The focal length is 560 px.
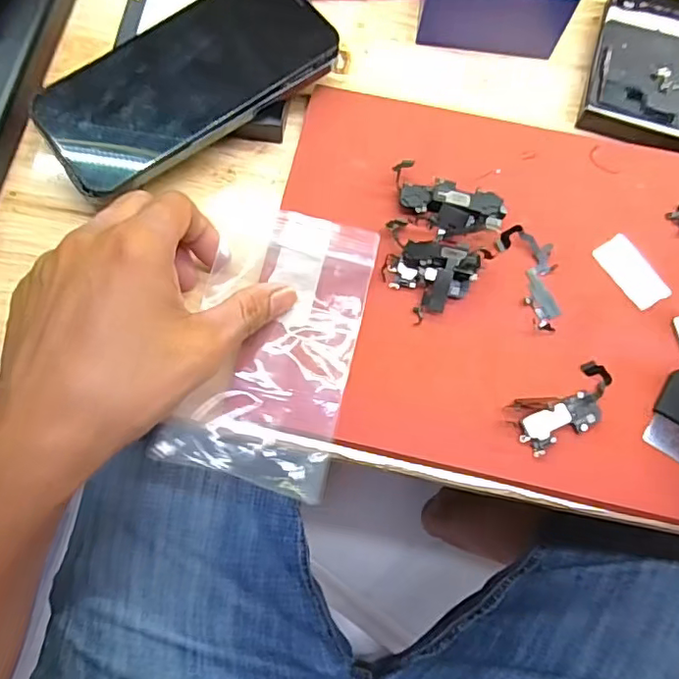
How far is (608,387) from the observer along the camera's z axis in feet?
0.915

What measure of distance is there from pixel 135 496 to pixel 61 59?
272 mm

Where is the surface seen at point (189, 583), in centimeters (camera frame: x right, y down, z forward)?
(-9.8, 16.0, 36.0)

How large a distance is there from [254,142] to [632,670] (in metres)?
0.409

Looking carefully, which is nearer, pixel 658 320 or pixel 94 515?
pixel 658 320

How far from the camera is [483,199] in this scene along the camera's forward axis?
29.8 centimetres

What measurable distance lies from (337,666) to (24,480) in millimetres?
302

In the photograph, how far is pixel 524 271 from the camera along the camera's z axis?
29.5cm

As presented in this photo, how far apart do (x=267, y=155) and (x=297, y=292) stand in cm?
8.8

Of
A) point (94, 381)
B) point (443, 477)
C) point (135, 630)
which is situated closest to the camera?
point (94, 381)

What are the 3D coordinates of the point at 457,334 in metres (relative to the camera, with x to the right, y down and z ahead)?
(0.059, -0.003, 0.284)

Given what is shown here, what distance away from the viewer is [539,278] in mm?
294

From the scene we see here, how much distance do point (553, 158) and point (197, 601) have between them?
1.139 ft

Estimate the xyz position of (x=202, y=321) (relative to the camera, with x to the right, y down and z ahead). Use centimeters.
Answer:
(-5.9, -0.8, 23.6)

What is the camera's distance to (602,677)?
1.230 feet

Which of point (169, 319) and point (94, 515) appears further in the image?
point (94, 515)

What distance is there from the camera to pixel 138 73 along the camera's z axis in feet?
0.962

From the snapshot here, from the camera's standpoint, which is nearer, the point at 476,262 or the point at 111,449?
the point at 111,449

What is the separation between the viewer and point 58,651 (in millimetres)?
363

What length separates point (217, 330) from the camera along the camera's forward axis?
0.240 meters

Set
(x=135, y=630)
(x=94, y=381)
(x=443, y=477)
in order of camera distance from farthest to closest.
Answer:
1. (x=135, y=630)
2. (x=443, y=477)
3. (x=94, y=381)

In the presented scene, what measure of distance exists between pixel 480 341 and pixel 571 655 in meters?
0.256

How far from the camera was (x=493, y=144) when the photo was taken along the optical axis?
0.316 m
